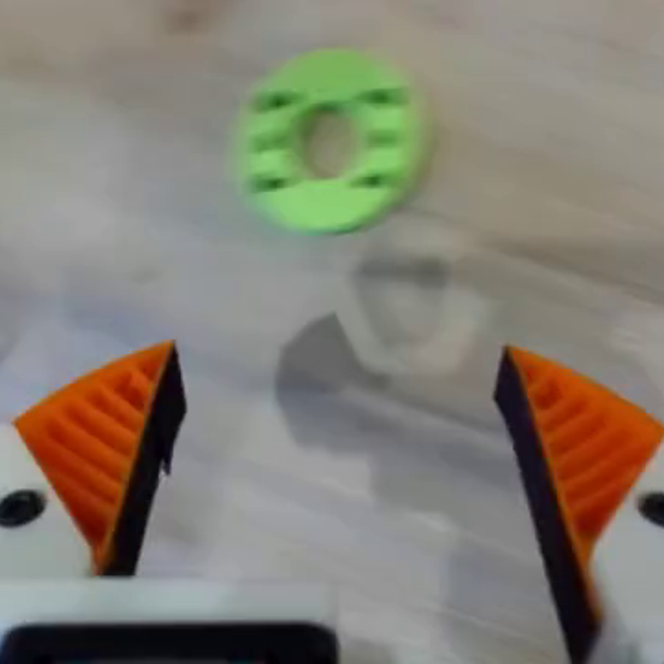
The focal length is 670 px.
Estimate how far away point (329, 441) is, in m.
0.362
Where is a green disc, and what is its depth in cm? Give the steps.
Location: (334, 80)
Edges: (237, 141), (423, 141)
Size in pixels = 423 - 237 = 186 px
Real size ~ 9.2 cm
Distance from the camera = focal length * real size / size in pixels = 670 * 9.2 / 186 = 33.1 cm
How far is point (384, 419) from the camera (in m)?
0.357
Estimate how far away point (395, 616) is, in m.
0.365
